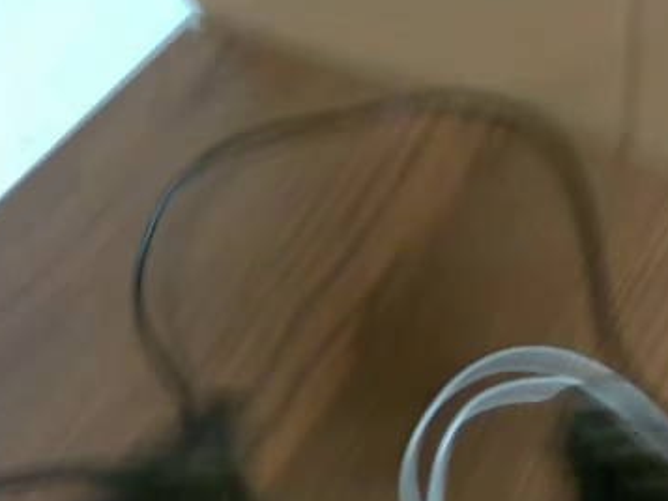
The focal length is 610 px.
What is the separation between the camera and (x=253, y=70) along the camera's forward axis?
0.527m

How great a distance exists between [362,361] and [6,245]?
32.1 centimetres

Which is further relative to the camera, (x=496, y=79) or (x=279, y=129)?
(x=279, y=129)

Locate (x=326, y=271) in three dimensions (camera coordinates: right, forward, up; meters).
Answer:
(-0.004, 0.381, -0.013)

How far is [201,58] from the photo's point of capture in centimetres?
56.2

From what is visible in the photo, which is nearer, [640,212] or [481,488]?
[481,488]

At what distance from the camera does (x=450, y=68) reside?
0.371m

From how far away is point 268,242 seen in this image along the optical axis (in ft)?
1.349

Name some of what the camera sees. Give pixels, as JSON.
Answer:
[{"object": "black cord", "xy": [414, 105]}, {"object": "white cord", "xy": [517, 359]}]

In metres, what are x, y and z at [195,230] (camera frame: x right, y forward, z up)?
(-0.096, 0.440, 0.014)

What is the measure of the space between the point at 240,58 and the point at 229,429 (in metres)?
0.333

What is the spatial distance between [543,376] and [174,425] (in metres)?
0.205

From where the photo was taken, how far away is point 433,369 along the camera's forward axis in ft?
1.052

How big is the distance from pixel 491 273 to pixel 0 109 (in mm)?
389

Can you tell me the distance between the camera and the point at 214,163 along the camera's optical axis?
0.475m

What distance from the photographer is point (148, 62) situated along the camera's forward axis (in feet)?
1.808

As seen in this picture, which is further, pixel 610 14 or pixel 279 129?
pixel 279 129

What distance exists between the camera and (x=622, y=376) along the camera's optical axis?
285 mm
